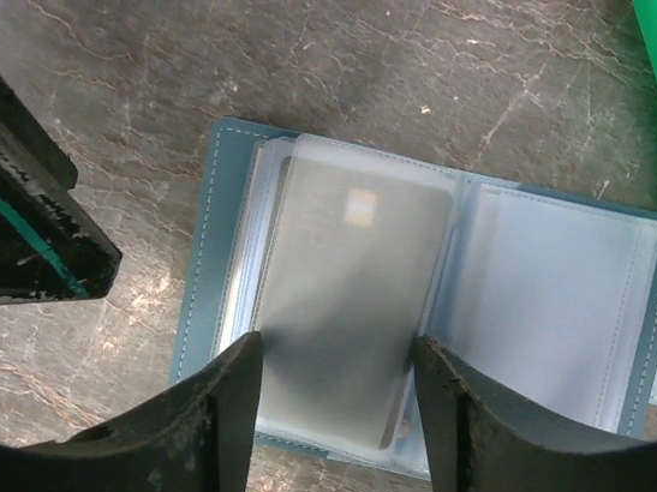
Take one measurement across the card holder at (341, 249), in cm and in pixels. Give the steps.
Real size ≈ 16.2 cm
Edges: (191, 268), (654, 369)
Apparent size = √((654 − 191)² + (369 − 268)²) = 474 px
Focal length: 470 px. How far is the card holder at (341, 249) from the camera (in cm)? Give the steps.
Distance = focal length × real size / apparent size = 470 × 16.2 / 474 = 16.1 cm
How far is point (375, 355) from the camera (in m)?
0.15
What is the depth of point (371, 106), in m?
0.16
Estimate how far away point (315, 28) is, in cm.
15.5
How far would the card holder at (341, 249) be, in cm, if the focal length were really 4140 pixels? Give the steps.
Distance = focal length × real size / apparent size = 4140 × 16.2 / 474 = 141.5 cm
